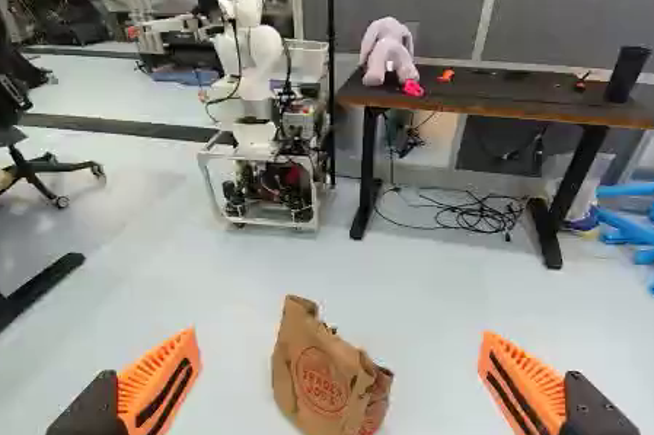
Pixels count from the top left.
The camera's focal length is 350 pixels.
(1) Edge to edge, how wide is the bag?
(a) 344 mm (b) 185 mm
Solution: (a) 344 mm
